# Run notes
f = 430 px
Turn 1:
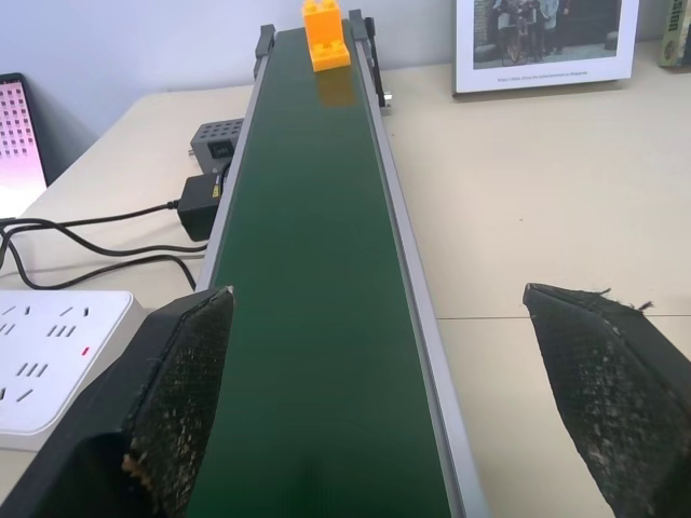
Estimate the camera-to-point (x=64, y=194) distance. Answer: About 0.445 metres
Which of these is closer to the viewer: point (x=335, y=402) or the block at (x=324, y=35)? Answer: Point (x=335, y=402)
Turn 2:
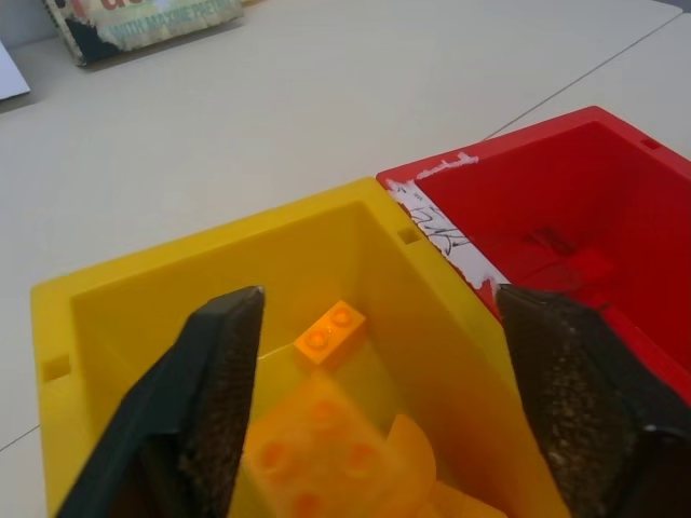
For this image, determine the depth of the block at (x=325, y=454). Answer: About 0.138 metres
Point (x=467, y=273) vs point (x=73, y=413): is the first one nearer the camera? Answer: No
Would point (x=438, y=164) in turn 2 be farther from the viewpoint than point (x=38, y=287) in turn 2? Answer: Yes
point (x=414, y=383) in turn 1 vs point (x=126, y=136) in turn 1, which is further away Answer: Point (x=126, y=136) in turn 1
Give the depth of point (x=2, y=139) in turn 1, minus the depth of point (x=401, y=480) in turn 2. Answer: 0.570 metres
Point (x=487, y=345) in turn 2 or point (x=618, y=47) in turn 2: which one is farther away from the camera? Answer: Point (x=618, y=47) in turn 2
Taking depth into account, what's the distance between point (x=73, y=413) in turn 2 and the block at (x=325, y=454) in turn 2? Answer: About 0.074 metres
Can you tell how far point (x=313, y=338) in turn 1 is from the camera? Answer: About 0.167 metres
